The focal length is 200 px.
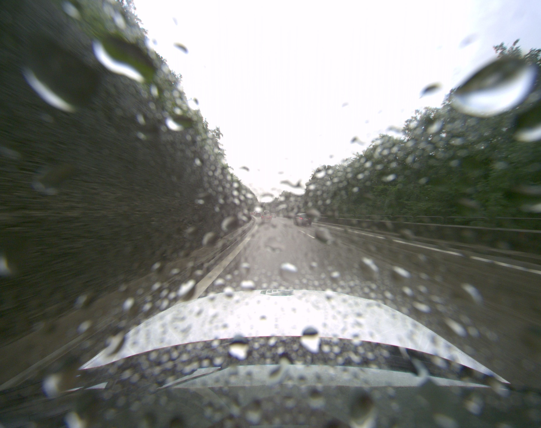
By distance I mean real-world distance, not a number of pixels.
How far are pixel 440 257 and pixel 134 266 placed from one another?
877 cm

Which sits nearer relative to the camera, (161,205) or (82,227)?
(82,227)

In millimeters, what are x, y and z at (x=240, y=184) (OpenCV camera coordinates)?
(-4314, -3639, 25912)

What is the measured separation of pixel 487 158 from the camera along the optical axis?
15.1 meters

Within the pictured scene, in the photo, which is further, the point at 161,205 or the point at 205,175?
the point at 205,175

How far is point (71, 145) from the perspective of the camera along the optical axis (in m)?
3.66

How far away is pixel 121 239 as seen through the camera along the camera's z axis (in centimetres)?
422

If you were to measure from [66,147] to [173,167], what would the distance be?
14.1ft

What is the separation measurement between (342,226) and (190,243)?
16.8 m

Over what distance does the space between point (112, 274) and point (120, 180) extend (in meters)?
2.14

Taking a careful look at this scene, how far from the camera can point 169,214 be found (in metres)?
6.44

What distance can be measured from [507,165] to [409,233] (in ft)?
20.7

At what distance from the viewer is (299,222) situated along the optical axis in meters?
24.2

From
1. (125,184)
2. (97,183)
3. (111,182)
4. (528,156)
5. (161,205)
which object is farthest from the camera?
(528,156)

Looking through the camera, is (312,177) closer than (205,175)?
No

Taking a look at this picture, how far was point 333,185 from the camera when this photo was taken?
54.5 metres

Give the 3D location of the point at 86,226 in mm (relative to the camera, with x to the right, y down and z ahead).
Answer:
(-3257, 231, 3503)

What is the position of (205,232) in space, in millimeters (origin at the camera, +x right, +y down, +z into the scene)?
(-3068, 882, 9053)

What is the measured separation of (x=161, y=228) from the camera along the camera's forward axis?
5752 millimetres

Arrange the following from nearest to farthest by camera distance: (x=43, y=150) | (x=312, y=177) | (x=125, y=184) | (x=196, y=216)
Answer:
1. (x=43, y=150)
2. (x=125, y=184)
3. (x=196, y=216)
4. (x=312, y=177)

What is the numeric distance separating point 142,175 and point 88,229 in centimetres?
247

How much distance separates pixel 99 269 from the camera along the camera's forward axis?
139 inches

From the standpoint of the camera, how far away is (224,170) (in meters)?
19.5
